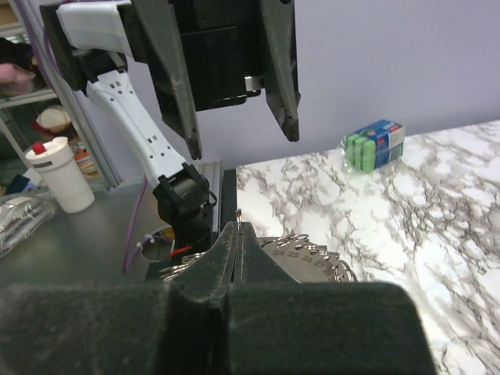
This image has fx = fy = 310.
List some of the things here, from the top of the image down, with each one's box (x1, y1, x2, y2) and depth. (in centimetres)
green sponge pack: [343, 120, 405, 173], 64.9 cm
white plastic bottle: [26, 137, 95, 213], 66.0 cm
clear plastic bag: [0, 195, 56, 258], 67.7 cm

